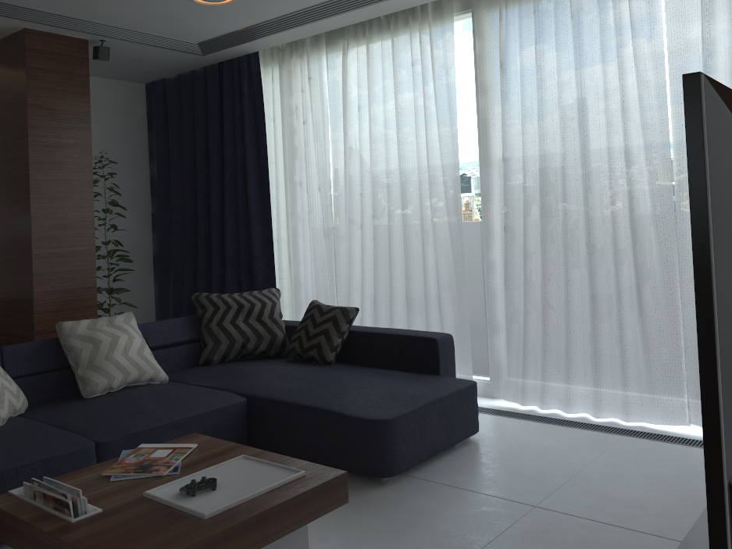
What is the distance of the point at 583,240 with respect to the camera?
155 inches

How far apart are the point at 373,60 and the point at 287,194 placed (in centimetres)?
126

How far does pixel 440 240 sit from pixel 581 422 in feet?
4.59

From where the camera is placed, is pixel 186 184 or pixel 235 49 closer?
pixel 235 49

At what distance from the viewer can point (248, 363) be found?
4.24 metres

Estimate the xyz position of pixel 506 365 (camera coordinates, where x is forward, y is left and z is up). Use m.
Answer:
(4.25, -0.85, -0.55)

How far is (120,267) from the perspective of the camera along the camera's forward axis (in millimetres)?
6200

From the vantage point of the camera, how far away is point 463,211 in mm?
4541

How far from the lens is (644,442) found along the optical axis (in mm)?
3539

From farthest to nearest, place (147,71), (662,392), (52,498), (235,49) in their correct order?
(147,71)
(235,49)
(662,392)
(52,498)

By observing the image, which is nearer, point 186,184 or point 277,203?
point 277,203

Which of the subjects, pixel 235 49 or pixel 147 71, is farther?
pixel 147 71

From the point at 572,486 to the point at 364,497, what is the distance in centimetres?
87

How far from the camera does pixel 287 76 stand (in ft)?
17.3

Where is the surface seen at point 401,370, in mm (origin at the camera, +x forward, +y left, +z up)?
(4024, -200, -545)

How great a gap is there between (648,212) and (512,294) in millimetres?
920

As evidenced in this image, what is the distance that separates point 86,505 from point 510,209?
9.37ft

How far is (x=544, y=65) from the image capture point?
12.8 feet

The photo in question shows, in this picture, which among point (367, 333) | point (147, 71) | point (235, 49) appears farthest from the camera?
point (147, 71)

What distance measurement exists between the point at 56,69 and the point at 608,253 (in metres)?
3.78

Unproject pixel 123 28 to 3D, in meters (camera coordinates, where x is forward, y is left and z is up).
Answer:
(4.53, 1.65, 1.67)

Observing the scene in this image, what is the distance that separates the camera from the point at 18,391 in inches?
131

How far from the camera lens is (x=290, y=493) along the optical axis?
2154 millimetres
